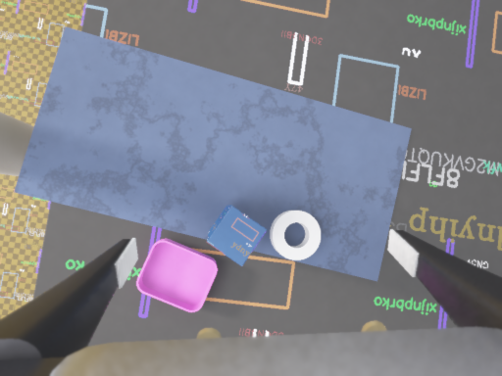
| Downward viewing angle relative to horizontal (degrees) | 83 |
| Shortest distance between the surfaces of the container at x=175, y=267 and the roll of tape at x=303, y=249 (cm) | 7.4 |
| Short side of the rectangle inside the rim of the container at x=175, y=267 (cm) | 6.2 |
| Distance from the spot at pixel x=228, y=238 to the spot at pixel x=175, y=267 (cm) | 14.2 |
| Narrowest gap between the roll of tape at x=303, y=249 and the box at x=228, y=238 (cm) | 2.5 |
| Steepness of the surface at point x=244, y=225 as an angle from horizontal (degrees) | 0 |
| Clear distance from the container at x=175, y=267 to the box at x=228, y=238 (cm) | 2.4 |
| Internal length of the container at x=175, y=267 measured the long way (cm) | 7.8 |
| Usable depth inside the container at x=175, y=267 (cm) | 2.1 |
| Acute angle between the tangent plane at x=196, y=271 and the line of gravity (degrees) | 90 |
